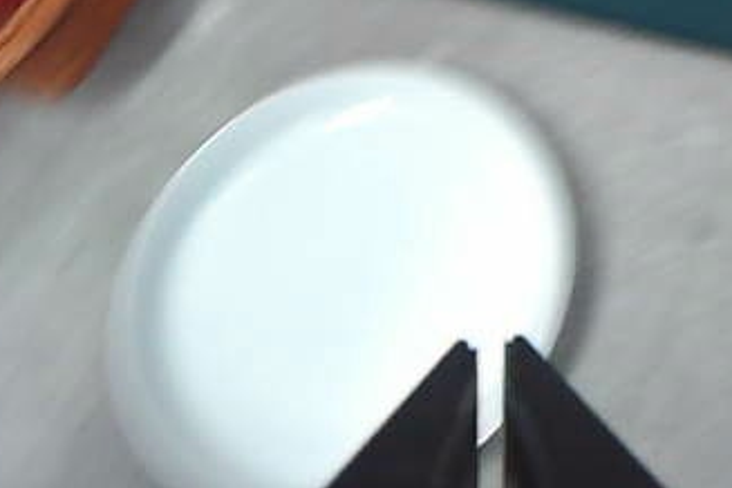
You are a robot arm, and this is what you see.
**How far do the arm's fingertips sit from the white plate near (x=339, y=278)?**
approximately 29.0 cm

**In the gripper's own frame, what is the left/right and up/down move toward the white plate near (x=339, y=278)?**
left by 5.9 cm / down by 13.1 cm

